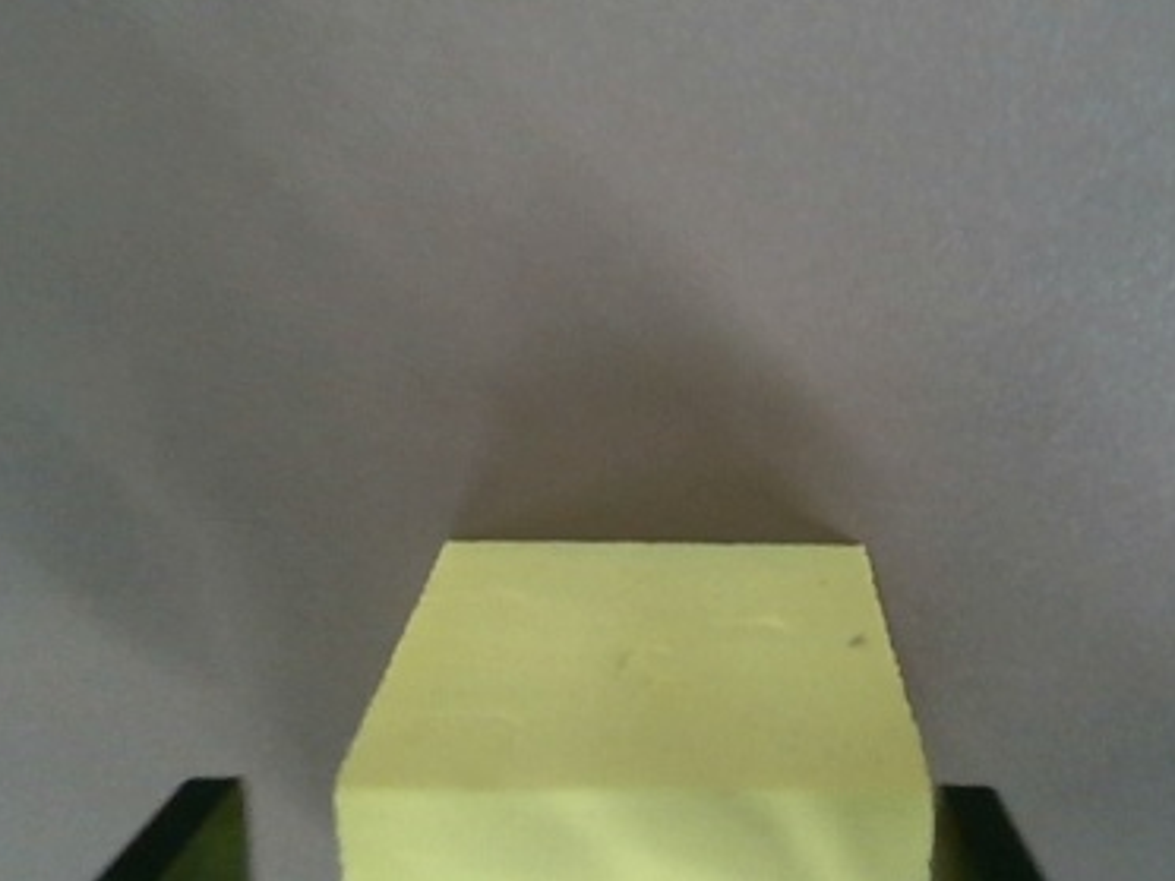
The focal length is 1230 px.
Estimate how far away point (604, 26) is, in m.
0.16
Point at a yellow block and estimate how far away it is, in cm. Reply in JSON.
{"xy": [633, 800], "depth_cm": 12.4}
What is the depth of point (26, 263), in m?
0.17
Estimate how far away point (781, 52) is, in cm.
15.8
